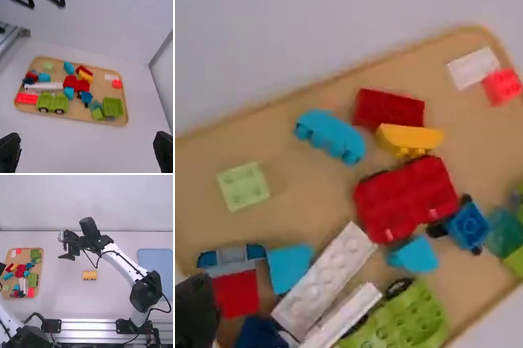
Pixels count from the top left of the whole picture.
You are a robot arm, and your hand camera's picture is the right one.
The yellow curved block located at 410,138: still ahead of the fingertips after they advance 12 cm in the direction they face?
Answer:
yep
